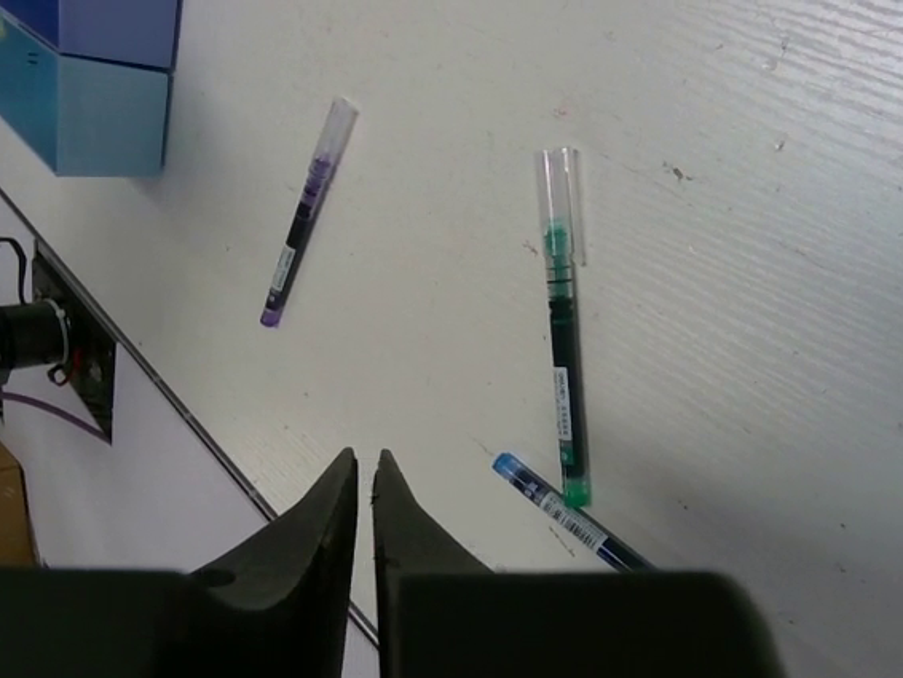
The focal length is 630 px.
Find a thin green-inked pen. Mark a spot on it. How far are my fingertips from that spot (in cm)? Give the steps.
Where the fingertips would meet: pixel (366, 462), depth ≈ 14.9 cm
Thin green-inked pen: pixel (557, 163), depth ≈ 23.6 cm
Ahead = object depth - fingertip depth = 23.6 - 14.9 = 8.7 cm
Right of the fingertips ≈ 6.9 cm
Down from the fingertips ≈ -10.3 cm
Total distance = √(ahead² + right² + down²) = √(8.7² + 6.9² + (-10.3)²) = 15.1 cm
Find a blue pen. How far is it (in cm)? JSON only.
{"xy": [613, 551], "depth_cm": 25.0}
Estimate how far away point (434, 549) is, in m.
0.087
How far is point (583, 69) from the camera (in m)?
0.226
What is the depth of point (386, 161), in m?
0.300
